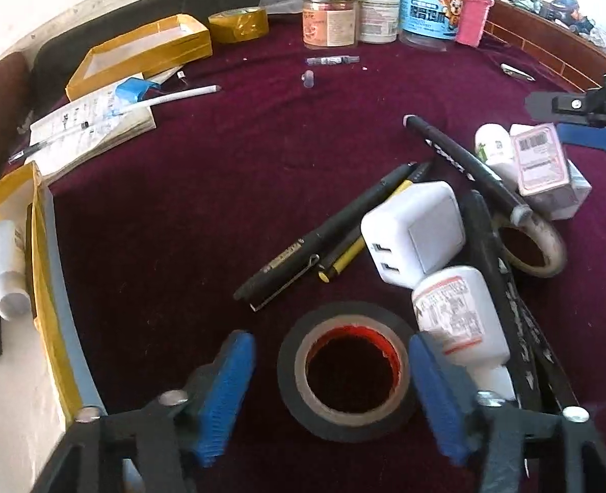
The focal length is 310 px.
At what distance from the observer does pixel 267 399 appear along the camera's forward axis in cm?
12.6

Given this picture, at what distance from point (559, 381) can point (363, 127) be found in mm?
232

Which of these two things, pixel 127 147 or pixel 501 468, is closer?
pixel 501 468

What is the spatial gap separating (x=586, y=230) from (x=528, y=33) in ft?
3.569

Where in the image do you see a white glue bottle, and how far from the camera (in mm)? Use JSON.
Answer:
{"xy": [460, 320], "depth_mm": 106}

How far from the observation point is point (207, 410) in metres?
0.075

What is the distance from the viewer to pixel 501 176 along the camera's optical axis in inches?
7.00

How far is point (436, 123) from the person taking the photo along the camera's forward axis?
9.98 inches

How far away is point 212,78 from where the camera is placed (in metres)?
0.337

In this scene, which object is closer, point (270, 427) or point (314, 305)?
point (270, 427)

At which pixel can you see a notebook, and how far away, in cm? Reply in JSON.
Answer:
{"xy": [96, 126], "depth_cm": 28.9}

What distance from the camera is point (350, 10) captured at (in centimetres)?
34.1

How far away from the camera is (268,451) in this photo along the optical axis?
0.366 ft

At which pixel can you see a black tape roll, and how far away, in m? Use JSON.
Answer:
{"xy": [345, 384], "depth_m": 0.128}

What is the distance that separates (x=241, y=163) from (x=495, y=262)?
18.3 cm

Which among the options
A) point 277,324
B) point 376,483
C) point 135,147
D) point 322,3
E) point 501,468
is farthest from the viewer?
point 322,3

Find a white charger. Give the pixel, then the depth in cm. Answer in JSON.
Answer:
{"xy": [414, 233], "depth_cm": 13.2}

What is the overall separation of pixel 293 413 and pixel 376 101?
27.9 cm

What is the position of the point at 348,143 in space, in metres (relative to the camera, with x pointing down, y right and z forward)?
(-0.081, 0.035, 0.235)

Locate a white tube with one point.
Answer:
(6,267)

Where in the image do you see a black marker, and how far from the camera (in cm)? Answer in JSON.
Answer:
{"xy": [465, 167], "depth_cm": 18.2}

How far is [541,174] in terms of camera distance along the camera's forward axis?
0.143 m

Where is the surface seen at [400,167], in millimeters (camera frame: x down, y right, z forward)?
(-54, 66, 201)
